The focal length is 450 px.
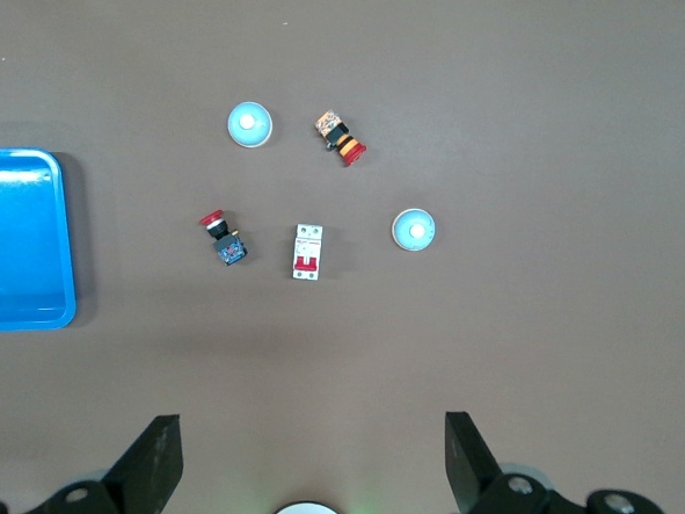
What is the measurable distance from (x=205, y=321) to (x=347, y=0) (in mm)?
517

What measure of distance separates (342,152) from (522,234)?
0.994 feet

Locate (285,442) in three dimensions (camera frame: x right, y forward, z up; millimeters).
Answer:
(-92, 724, -300)

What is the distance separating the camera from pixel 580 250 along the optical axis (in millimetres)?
694

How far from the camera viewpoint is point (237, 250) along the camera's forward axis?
0.648m

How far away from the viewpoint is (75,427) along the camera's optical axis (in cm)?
71.0

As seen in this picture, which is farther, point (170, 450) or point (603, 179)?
point (603, 179)

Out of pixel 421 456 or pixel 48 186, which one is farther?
pixel 421 456

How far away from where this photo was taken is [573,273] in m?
0.698

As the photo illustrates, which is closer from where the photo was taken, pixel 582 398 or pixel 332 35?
pixel 332 35

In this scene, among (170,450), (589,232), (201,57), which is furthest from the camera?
(589,232)

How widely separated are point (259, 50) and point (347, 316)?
1.352ft

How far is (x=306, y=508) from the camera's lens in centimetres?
72.7

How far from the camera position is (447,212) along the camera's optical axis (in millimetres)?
681

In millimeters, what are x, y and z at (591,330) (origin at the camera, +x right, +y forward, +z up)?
(398, 712, -117)

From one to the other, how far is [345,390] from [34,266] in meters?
0.514

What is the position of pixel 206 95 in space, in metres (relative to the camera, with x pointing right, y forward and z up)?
(-0.197, 0.648, 0.234)

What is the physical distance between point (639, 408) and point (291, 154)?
69.6cm

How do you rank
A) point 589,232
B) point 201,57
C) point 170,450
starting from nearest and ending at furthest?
point 170,450 → point 201,57 → point 589,232

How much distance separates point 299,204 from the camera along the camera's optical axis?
0.673 meters

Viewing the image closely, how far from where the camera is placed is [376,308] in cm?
69.7

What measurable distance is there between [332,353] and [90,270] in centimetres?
38.9

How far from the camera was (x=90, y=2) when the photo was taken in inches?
24.67
